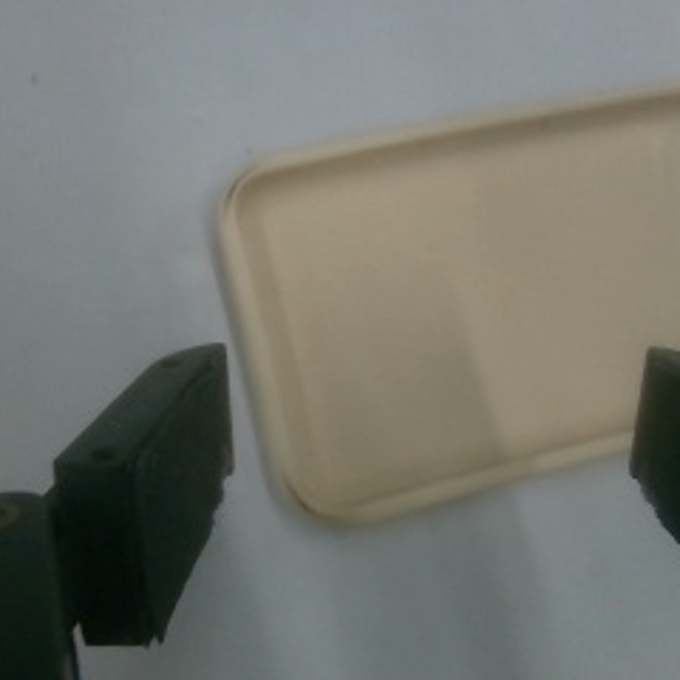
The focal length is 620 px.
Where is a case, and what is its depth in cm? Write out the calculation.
Position in the image: (570, 310)
Opposite edges: (524, 112), (620, 450)
Apparent size = √((620 − 524)² + (450 − 112)²) = 351 px
True size ≈ 8.7 cm
Distance from the camera = focal length × true size / apparent size = 620 × 8.7 / 351 = 15.4 cm
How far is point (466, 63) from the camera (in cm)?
15.2
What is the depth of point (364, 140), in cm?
14.6
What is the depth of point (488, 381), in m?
0.146
